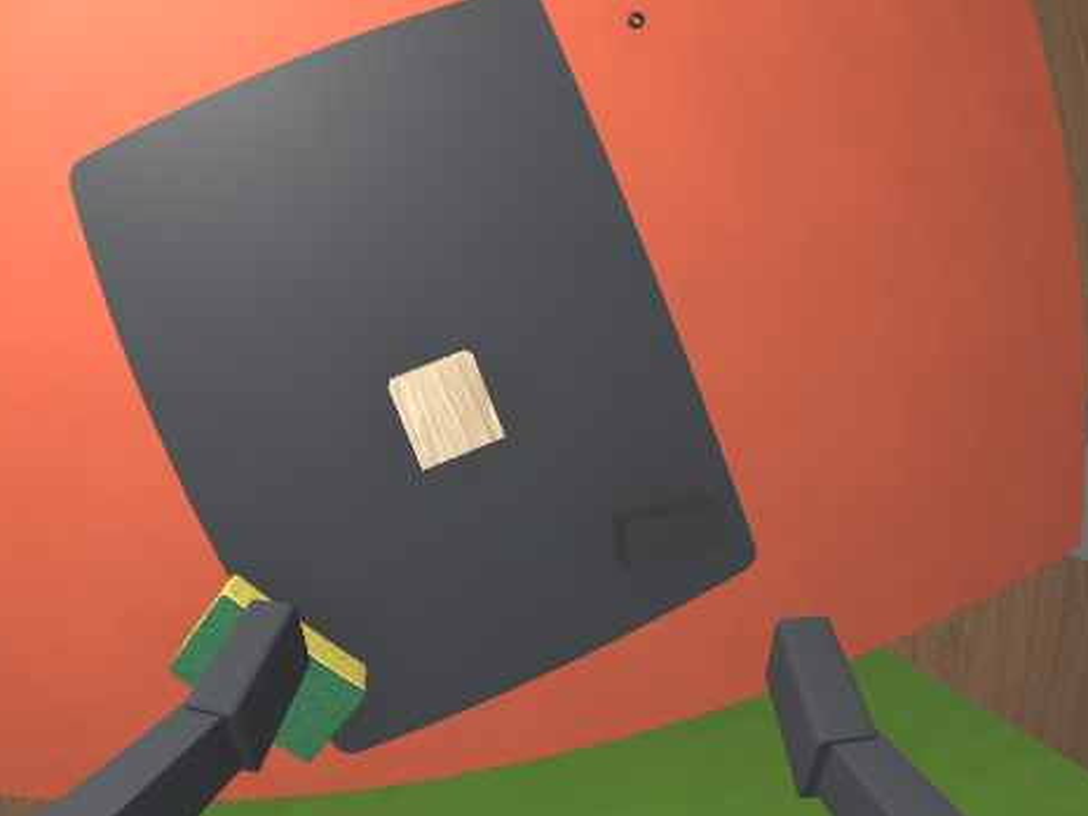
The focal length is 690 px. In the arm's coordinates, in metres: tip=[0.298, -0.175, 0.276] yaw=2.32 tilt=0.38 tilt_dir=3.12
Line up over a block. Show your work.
Block: pixel (446, 409)
Where the gripper would land: (446, 439)
Offset right in the image: about 0.000 m
Offset up in the image: about 0.015 m
Image right, in the arm's axes = (cos(yaw), sin(yaw)) = (cos(2.32), sin(2.32)) = (-0.681, 0.732)
Image up, in the arm's axes = (-sin(yaw), cos(yaw)) = (-0.732, -0.681)
Move = offset right * image right + offset up * image up = 0.000 * (-0.681, 0.732) + 0.015 * (-0.732, -0.681) = (-0.011, -0.010) m
Goal = tip + move = (0.298, -0.175) + (-0.011, -0.010) = (0.287, -0.185) m
Length of the move = sqrt((-0.011)^2 + (-0.010)^2) = 0.015 m
Lined up before the move (within 0.02 m)? 0.015 < 0.02, so yes
